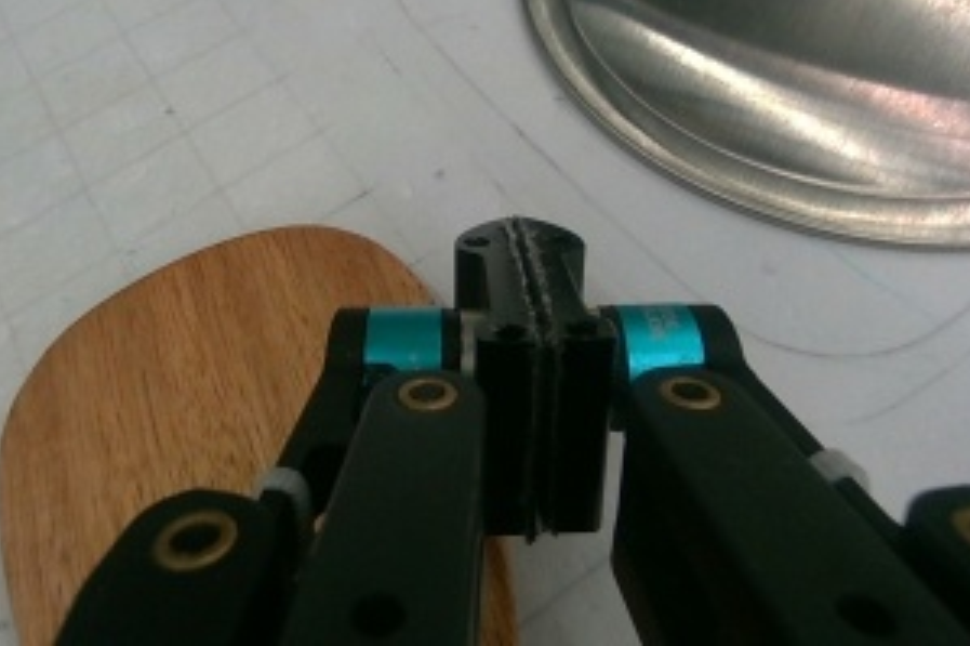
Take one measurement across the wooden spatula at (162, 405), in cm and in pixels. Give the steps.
Physical size ≈ 7.3 cm
Edges: (1, 528), (375, 244)
Size in pixels = √((375 − 1)² + (528 − 244)²) = 470 px
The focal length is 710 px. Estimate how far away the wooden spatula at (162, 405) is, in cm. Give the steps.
Depth = focal length × physical size ÷ size in pixels = 710 × 7.3 ÷ 470 = 11.0 cm
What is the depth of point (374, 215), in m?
0.136
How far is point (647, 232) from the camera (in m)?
0.127
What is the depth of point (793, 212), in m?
0.123
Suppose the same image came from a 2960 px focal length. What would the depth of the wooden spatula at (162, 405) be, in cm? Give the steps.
Depth = focal length × physical size ÷ size in pixels = 2960 × 7.3 ÷ 470 = 46.0 cm
